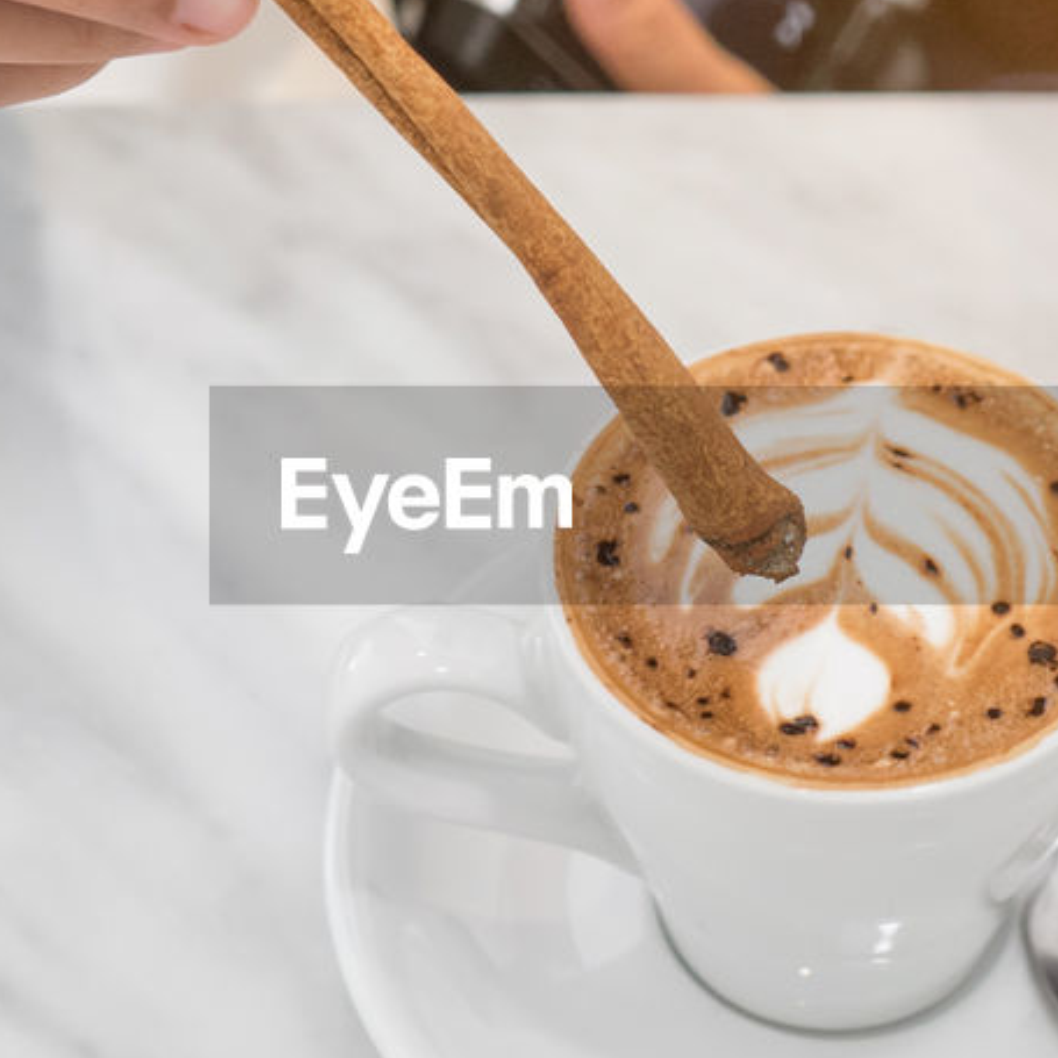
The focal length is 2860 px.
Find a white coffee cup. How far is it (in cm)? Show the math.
Pixel: (721, 824)
Opposite edges: (329, 703), (1019, 889)
Apparent size = sqrt((1019 - 329)**2 + (889 - 703)**2) = 715 px
True size ~ 9.3 cm
Distance = focal length * true size / apparent size = 2860 * 9.3 / 715 = 37.2 cm
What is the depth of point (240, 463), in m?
0.478
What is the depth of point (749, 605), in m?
0.382
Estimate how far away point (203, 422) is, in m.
0.484
